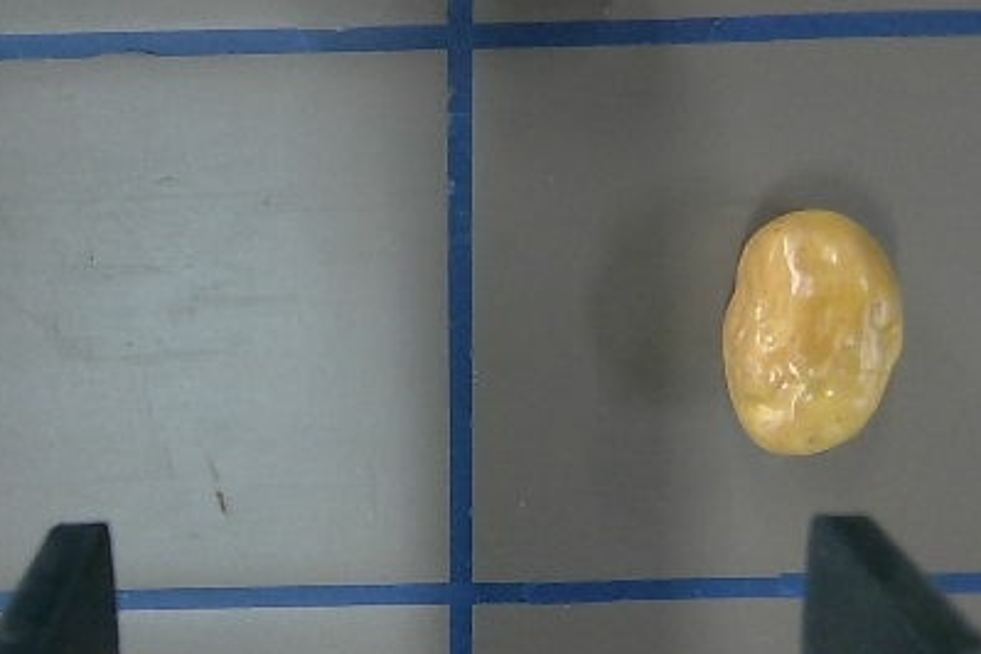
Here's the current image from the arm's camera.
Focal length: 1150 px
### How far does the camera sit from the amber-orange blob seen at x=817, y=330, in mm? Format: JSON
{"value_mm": 422}

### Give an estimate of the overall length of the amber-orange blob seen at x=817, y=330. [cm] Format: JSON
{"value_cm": 9.2}

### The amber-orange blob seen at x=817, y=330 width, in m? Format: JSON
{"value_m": 0.065}

